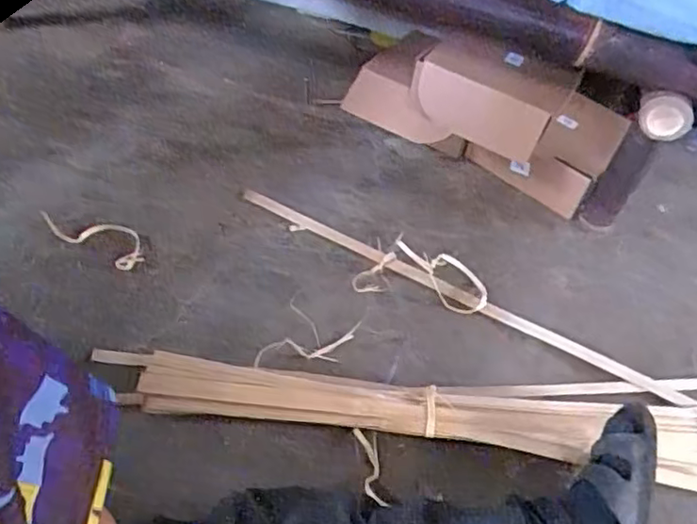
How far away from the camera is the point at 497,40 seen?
4.041ft

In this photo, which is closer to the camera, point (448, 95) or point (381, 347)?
point (381, 347)

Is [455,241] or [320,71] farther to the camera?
[320,71]

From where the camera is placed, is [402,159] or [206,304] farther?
[402,159]

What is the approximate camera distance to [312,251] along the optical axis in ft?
3.503

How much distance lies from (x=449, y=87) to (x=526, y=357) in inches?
21.59

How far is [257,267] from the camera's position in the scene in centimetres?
103.3

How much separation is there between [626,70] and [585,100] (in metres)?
0.130

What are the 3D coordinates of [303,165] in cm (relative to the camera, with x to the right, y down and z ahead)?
(-9.1, -19.6, 126.4)

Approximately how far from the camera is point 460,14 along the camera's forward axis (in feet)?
4.101

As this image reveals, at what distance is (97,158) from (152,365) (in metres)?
0.478

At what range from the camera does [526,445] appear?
0.840 meters

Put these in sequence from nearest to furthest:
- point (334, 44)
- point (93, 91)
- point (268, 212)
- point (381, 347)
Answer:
point (381, 347), point (268, 212), point (93, 91), point (334, 44)

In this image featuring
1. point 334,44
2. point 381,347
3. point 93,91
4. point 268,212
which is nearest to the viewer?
point 381,347

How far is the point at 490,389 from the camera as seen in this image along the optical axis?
896 mm

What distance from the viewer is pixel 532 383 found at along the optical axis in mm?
925

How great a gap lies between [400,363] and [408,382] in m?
0.032

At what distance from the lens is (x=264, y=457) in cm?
79.5

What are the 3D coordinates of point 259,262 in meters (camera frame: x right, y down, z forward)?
(-0.149, 0.001, 1.042)

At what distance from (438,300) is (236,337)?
33.4 centimetres

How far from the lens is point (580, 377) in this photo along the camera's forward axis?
3.110 feet

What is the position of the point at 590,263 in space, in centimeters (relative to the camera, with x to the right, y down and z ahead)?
(44.3, 0.3, 113.8)

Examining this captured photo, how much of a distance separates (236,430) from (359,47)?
1214mm
